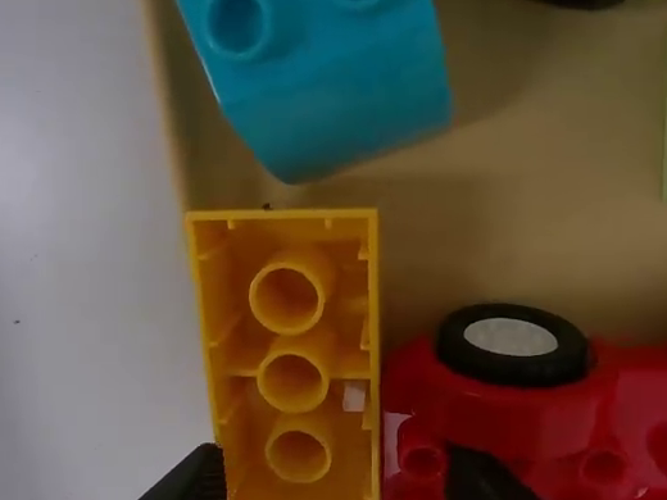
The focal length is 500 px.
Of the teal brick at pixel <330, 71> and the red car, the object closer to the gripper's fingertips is the red car.
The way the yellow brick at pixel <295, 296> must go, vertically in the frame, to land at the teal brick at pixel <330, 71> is up.
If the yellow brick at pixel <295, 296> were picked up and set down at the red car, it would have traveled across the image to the right.
